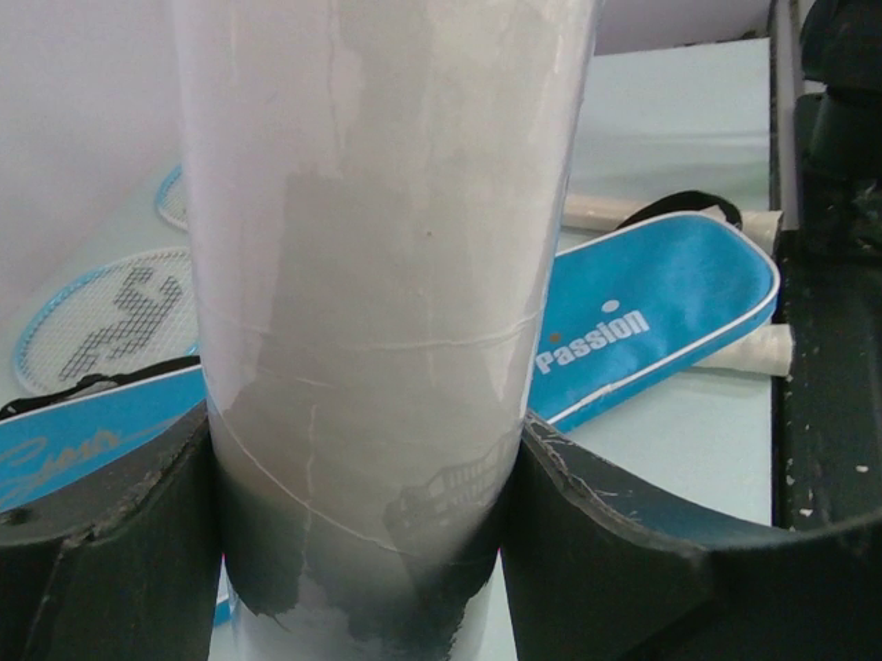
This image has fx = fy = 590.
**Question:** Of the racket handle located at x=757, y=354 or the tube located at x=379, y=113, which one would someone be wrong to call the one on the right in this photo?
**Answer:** the tube

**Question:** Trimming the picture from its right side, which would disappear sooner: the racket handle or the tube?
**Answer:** the racket handle

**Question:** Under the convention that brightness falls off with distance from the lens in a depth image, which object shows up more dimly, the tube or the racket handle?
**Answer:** the racket handle

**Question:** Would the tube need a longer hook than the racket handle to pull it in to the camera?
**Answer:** no

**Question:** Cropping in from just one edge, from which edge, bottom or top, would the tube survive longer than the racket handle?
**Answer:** bottom

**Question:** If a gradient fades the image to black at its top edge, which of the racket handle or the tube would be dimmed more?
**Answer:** the tube

